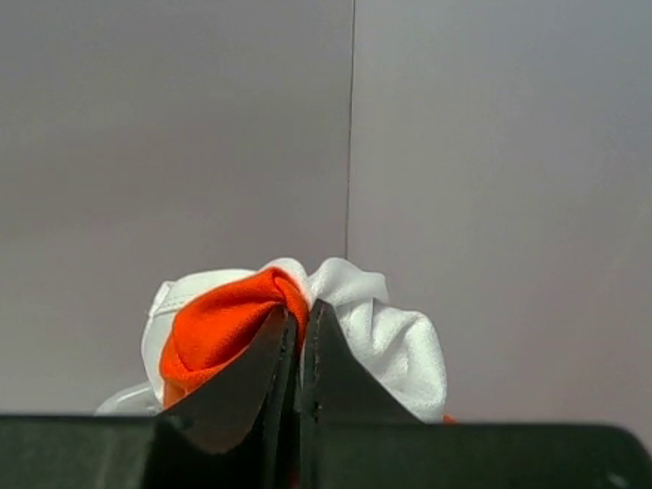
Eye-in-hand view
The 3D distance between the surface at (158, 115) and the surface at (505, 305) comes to 25.1 cm.
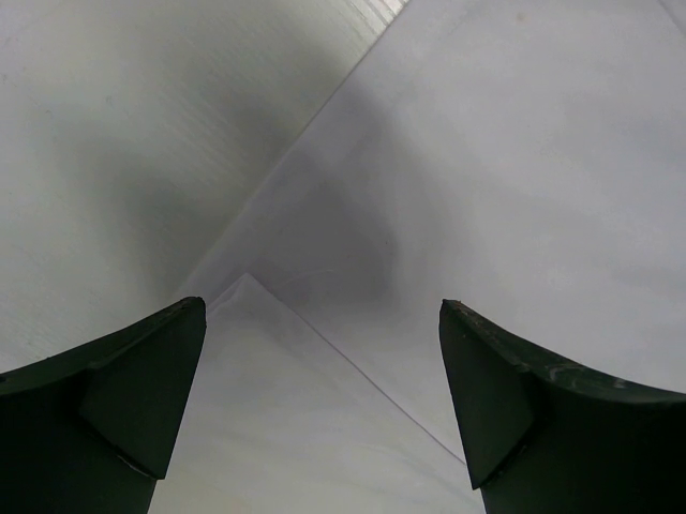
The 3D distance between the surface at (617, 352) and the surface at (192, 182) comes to 21.9 cm.
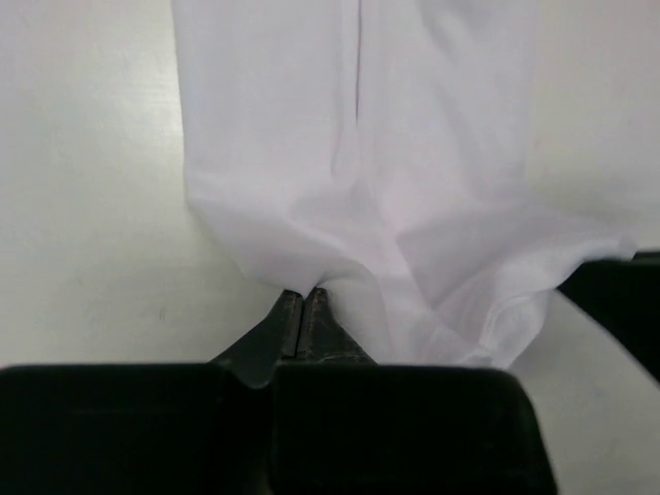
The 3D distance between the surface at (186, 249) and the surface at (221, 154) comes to 5.9 cm.
